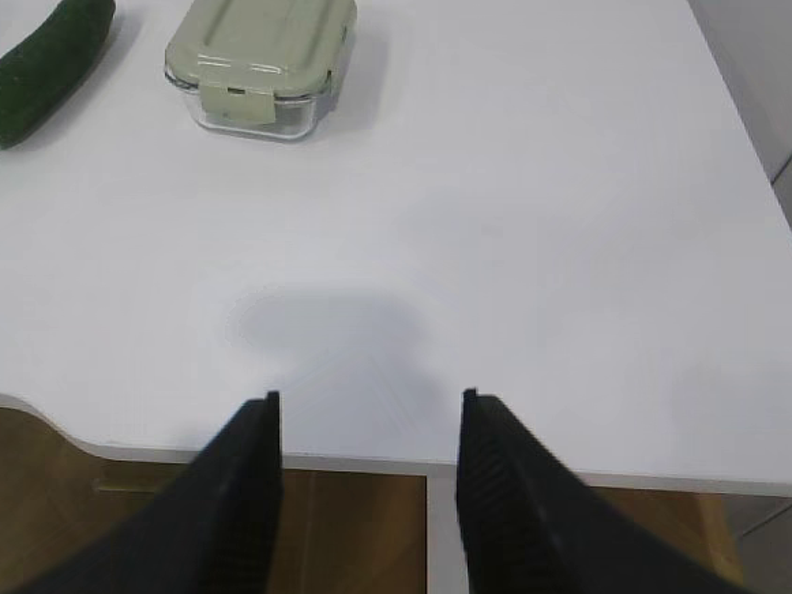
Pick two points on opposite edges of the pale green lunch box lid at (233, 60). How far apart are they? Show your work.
Real span ≈ 10.1 cm
Edge pixels: (166, 60), (337, 60)
Apparent span = 337 − 166 = 171 px
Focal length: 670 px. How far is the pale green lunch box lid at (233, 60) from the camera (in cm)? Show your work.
Depth = focal length × real span ÷ apparent span = 670 × 10.1 ÷ 171 = 39.6 cm
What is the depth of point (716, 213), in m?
0.43
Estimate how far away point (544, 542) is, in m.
0.07
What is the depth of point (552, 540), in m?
0.07
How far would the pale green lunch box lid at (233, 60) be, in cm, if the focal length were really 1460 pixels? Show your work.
Depth = focal length × real span ÷ apparent span = 1460 × 10.1 ÷ 171 = 86.2 cm
